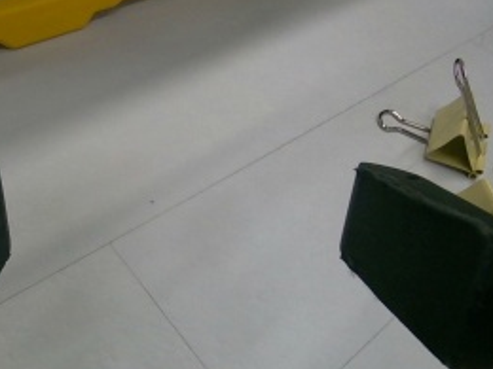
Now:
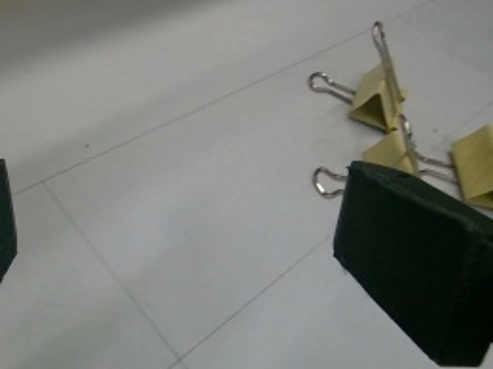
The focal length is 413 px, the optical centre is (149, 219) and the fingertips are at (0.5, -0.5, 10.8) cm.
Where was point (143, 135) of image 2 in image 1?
[208, 188]
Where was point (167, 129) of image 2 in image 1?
[233, 181]
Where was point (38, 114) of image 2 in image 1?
[102, 168]
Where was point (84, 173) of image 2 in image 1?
[150, 232]
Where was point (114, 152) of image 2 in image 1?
[180, 208]
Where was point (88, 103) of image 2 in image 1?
[151, 154]
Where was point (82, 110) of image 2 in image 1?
[145, 163]
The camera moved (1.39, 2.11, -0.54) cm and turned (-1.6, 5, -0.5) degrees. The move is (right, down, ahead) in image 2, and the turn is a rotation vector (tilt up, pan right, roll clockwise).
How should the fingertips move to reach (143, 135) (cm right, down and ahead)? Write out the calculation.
Match in image 1: (208, 188)
Lens distortion: small
With the camera's turn undone = (208, 188) rotated by (1.6, -5, 0.5) degrees = (172, 177)
Disparity in y = 177 - 135 = 42 px
Pixels from centre = 177 - 219 = -42 px
Depth = (focal length · move down - pixels from centre · move ahead) / disparity = (413 · 2.11 - (-42) · (-0.54)) / 42 = (871.43 - 22.68) / 42 = 848.75 / 42 = 20.2 cm
Right of the camera = (x - centre x) · depth / focal length = (143 - 149) · 20.2 / 413 = -0.3 cm
Down from the camera = (y - centre y) · depth / focal length = (135 - 219) · 20.2 / 413 = -4.1 cm
From the fingertips = (right, down, depth) - fingertips = (-0.3, -4.1, 20.2) - (0.5, -0.5, 10.8) = (-0.8, -3.6, 9.4) cm
Between the fingers? no
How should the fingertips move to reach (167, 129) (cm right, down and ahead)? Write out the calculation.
Match in image 1: (233, 181)
Lens distortion: small
With the camera's turn undone = (233, 181) rotated by (1.6, -5, 0.5) degrees = (197, 171)
Disparity in y = 171 - 129 = 42 px
Pixels from centre = 171 - 219 = -48 px
Depth = (focal length · move down - pixels from centre · move ahead) / disparity = (413 · 2.11 - (-48) · (-0.54)) / 42 = (871.43 - 25.92) / 42 = 845.51 / 42 = 20.1 cm
Right of the camera = (x - centre x) · depth / focal length = (167 - 149) · 20.1 / 413 = 0.9 cm
Down from the camera = (y - centre y) · depth / focal length = (129 - 219) · 20.1 / 413 = -4.4 cm
From the fingertips = (right, down, depth) - fingertips = (0.9, -4.4, 20.1) - (0.5, -0.5, 10.8) = (0.4, -3.9, 9.3) cm
Between the fingers? no
